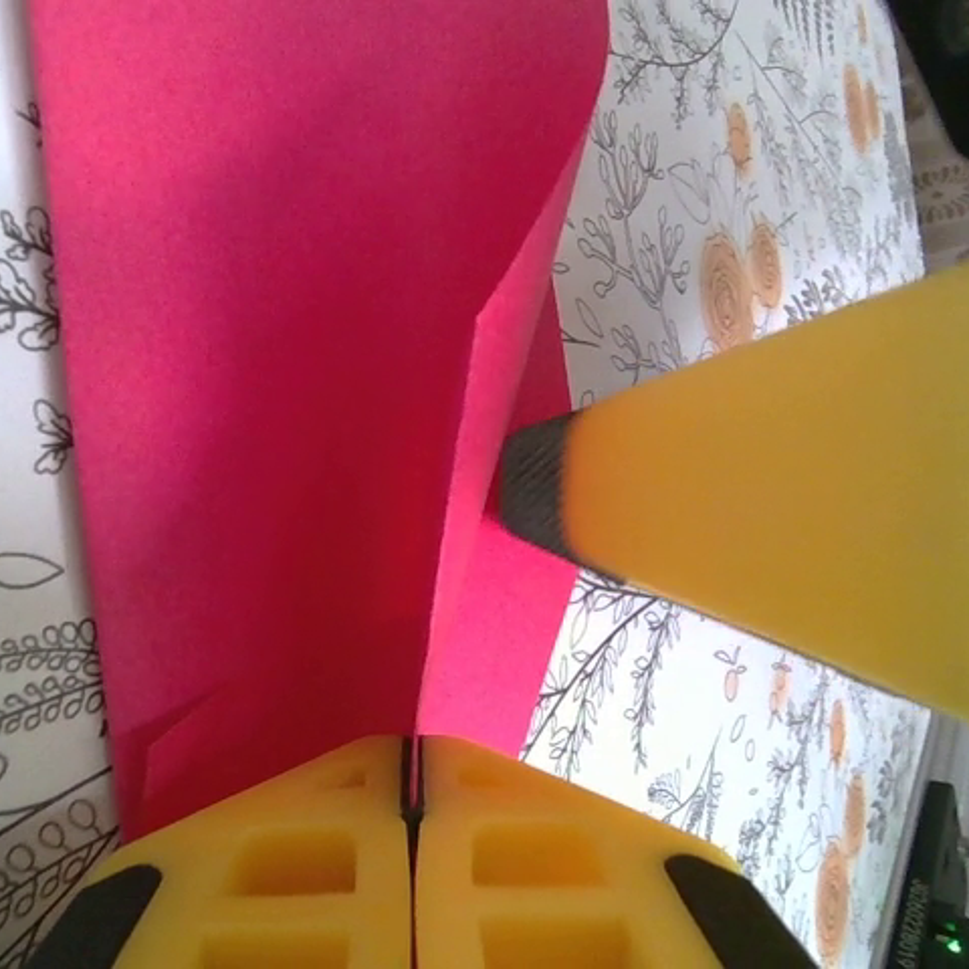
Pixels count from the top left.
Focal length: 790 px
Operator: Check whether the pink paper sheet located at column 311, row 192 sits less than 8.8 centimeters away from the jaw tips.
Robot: yes
